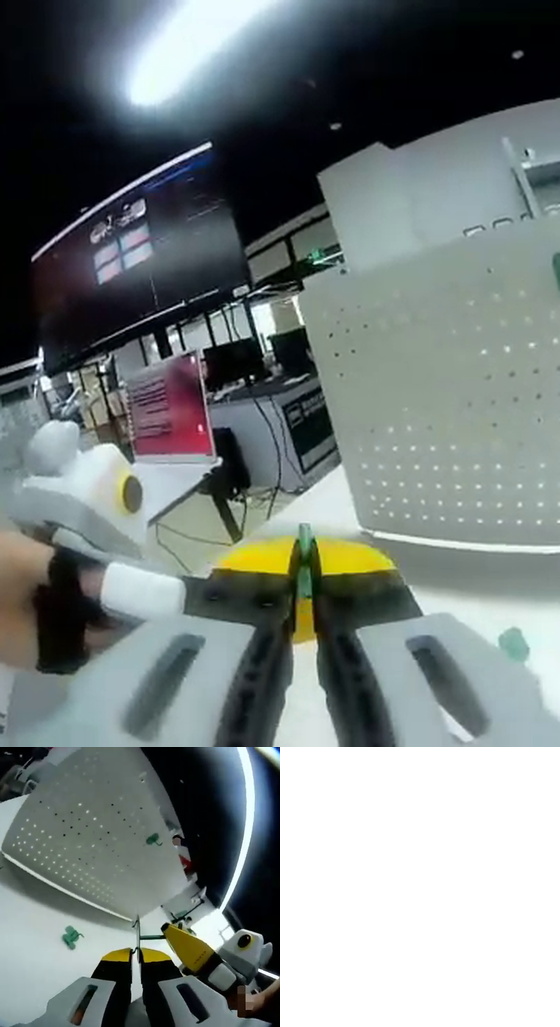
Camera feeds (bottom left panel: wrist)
Along the viewing direction, how far away is the pegboard at (91,834) in m? Just the number.

0.267

distance camera the loose green hook at (70,937)
Give it in m. Just the number.

0.258

Could you check which is nearer to the camera, the surface at (106,918) or the surface at (77,947)?

surface at (77,947)

What is the distance between the camera and the surface at (36,856) in m? Just the number.

0.228

Checking: how far is the surface at (125,819) from my camera right now in m? Just the number.

0.274

How far does the camera sit from the surface at (203,932) in m? Just the number.

4.424

Is the surface at (240,881) or the surface at (29,905) the nearer one?

surface at (29,905)

